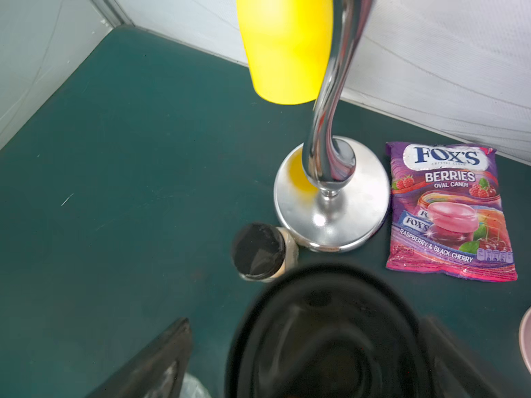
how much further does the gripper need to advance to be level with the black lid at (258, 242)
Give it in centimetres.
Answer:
9.1 centimetres
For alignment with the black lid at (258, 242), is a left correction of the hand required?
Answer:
Yes
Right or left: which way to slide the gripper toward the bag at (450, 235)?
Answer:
Right
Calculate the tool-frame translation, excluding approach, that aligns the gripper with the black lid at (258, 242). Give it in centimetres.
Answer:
Left by 3.5 centimetres, down by 2.4 centimetres
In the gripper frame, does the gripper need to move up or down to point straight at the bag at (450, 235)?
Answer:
Down
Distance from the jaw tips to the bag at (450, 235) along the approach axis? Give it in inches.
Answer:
5.8 inches
